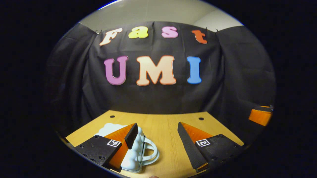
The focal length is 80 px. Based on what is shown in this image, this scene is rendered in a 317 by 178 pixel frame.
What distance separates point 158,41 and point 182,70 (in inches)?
15.91

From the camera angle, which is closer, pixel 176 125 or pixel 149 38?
pixel 176 125

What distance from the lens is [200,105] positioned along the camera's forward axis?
733 millimetres

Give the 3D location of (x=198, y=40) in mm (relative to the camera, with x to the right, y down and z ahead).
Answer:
(442, -630, 627)

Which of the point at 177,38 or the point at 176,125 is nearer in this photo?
the point at 176,125

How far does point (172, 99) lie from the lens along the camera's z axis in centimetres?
73.7

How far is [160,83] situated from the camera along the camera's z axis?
69.9cm

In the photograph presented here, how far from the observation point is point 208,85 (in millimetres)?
670

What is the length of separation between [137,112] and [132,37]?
3.005 feet

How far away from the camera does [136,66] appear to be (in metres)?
0.668

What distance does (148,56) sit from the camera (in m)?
0.655

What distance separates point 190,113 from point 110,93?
0.855m

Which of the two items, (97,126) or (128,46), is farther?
(128,46)

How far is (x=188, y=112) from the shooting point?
0.769 meters

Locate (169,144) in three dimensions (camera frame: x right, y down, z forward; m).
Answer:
(0.063, 0.339, 0.340)

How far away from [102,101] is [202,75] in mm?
1154

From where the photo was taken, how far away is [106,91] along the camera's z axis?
734mm
